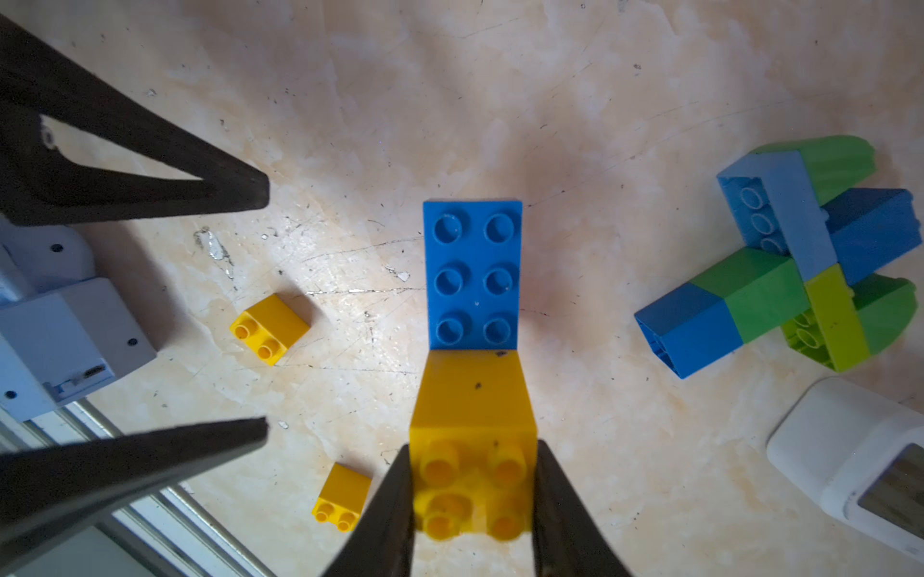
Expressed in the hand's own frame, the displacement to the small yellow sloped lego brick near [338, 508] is 8.9 cm left, 14.0 cm down and 7.1 cm forward.
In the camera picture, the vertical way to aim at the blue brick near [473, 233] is up.
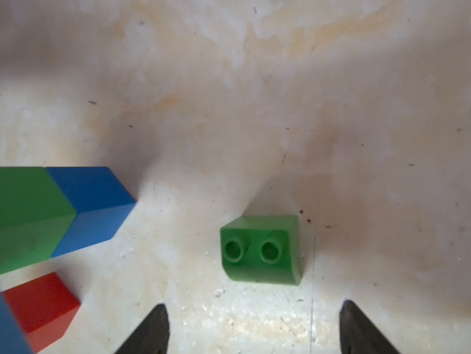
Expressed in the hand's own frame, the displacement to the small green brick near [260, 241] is 0.4 cm right, 1.8 cm up and 2.1 cm forward.
